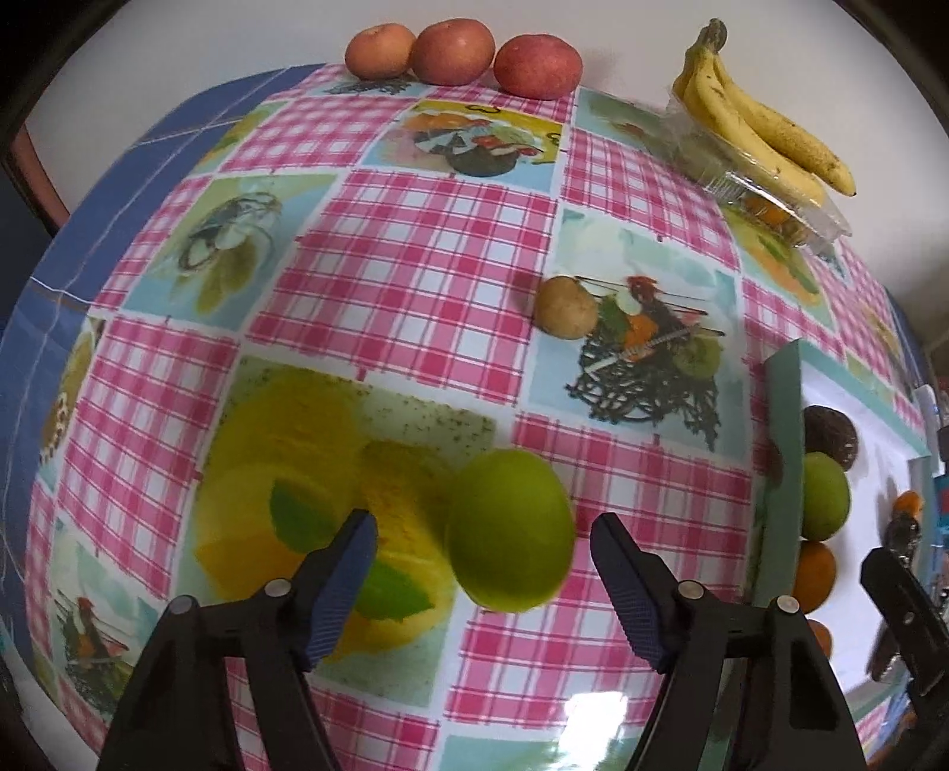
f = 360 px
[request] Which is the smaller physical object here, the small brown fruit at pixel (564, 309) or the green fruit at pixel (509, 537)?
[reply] small brown fruit
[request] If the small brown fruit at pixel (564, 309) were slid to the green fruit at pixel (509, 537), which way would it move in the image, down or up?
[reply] down
